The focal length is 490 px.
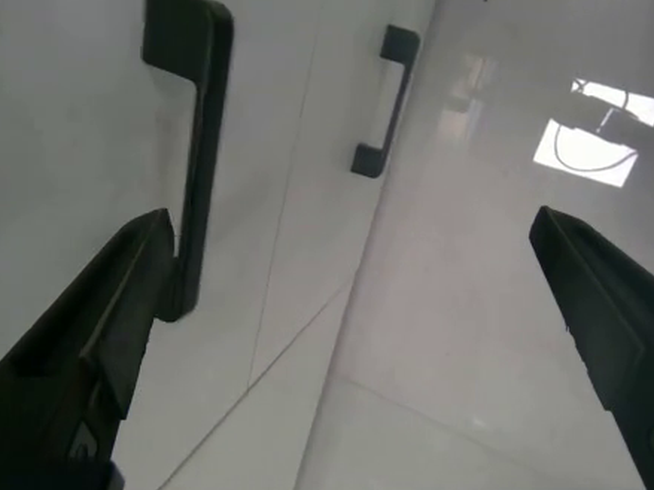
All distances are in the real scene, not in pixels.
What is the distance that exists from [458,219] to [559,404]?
25.9 cm

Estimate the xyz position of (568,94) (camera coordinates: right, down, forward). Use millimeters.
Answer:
(238, -149, 496)

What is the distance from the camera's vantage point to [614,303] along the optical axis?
9.5 cm

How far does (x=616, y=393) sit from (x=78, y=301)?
10.2cm

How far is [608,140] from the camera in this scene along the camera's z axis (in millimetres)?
491

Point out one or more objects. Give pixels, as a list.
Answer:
- bottom drawer handle (399, 45)

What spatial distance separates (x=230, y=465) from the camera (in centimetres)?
39.2

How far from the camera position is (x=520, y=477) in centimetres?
67.0

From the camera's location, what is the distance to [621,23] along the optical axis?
46.1 centimetres

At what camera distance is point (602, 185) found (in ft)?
1.658

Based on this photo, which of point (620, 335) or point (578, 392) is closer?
point (620, 335)

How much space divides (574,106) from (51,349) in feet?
1.739

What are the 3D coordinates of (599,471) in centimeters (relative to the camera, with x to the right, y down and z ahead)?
(33.1, 27.6, 60.8)

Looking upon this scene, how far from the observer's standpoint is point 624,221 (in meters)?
0.507

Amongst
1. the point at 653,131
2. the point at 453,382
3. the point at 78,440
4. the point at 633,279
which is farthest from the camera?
the point at 453,382

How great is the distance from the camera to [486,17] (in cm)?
50.8

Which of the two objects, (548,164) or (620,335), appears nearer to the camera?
(620,335)

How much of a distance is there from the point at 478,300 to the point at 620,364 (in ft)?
1.730
